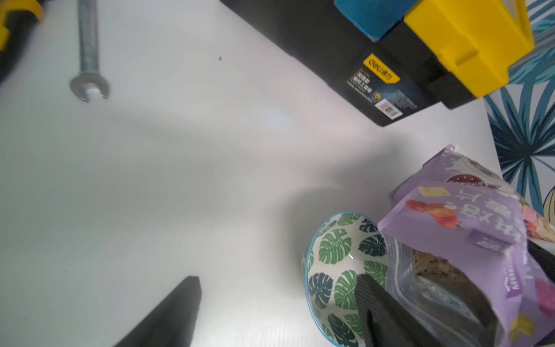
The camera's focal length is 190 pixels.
Question: Which of the two, the bowl seen at x=336, y=264 or the small wrench seen at x=89, y=60, is closer to the fingers of the gripper?
Answer: the bowl

Question: Relative to the gripper, where exactly is the yellow-and-black toolbox seen at x=390, y=44: left/right, above/below, ahead/behind? (in millimetres)
Answer: 132 mm right, then 110 mm up, then 202 mm forward

